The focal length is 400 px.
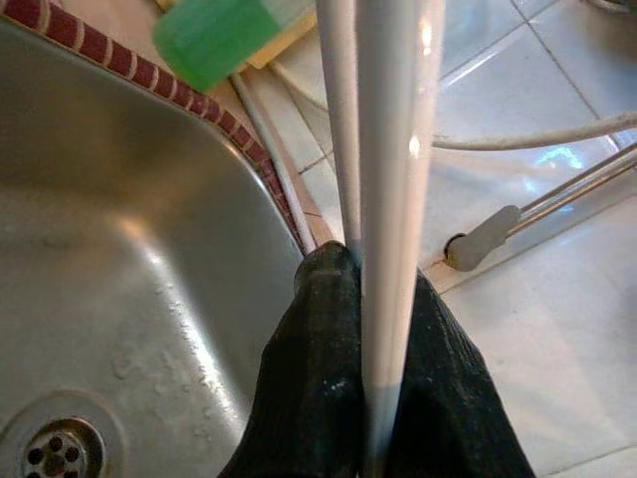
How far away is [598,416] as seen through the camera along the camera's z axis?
1.180 ft

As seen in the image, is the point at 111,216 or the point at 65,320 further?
the point at 111,216

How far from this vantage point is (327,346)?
0.059 meters

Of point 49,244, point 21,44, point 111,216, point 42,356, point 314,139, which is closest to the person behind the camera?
point 21,44

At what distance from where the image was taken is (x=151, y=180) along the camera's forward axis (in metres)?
0.349

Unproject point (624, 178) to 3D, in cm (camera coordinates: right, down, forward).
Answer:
(27.4, -4.8, 35.5)

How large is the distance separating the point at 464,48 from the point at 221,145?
266 mm

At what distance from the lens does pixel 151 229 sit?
1.241 ft

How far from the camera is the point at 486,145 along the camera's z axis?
0.351m

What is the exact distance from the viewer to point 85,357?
29.7cm

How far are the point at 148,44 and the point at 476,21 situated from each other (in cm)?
31.8

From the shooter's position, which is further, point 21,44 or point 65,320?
point 65,320

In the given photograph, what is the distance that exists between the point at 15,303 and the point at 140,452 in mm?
140

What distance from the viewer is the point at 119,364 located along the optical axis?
31.7 centimetres

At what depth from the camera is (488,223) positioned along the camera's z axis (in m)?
0.332

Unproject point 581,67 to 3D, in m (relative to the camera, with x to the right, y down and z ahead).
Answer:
(0.249, -0.157, 0.376)

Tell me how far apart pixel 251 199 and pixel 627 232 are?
0.341 m

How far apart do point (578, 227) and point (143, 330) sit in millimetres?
406

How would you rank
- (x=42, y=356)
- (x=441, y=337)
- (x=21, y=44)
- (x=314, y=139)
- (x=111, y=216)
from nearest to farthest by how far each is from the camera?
(x=441, y=337) → (x=21, y=44) → (x=42, y=356) → (x=111, y=216) → (x=314, y=139)

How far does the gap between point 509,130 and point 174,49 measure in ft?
1.018

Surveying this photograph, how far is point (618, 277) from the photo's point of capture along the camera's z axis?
1.175ft

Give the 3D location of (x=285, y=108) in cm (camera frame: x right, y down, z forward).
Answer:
(-3.8, -14.5, 46.2)

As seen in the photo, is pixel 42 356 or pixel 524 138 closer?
pixel 42 356
